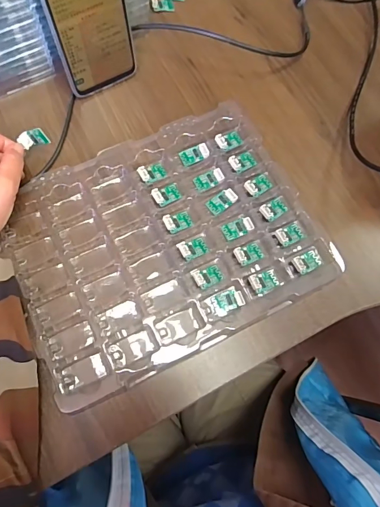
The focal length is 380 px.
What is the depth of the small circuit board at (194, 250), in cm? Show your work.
Edges: (180, 253), (205, 242)
Actual size ≈ 2.7 cm
Size in the image = √((205 - 180)² + (253 - 242)²) = 27 px
Distance = focal length × actual size / size in the image = 380 × 2.7 / 27 = 38.0 cm
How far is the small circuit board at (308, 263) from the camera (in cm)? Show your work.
Edges: (294, 270), (320, 257)
Actual size ≈ 2.8 cm
Size in the image = √((320 - 294)² + (270 - 257)²) = 29 px
Distance = focal length × actual size / size in the image = 380 × 2.8 / 29 = 36.7 cm
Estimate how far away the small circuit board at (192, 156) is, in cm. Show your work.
Edges: (180, 160), (208, 148)
Actual size ≈ 3.1 cm
Size in the image = √((208 - 180)² + (160 - 148)²) = 30 px
Distance = focal length × actual size / size in the image = 380 × 3.1 / 30 = 39.3 cm
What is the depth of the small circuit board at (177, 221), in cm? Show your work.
Edges: (164, 226), (190, 215)
Actual size ≈ 2.7 cm
Size in the image = √((190 - 164)² + (226 - 215)²) = 28 px
Distance = focal length × actual size / size in the image = 380 × 2.7 / 28 = 36.6 cm
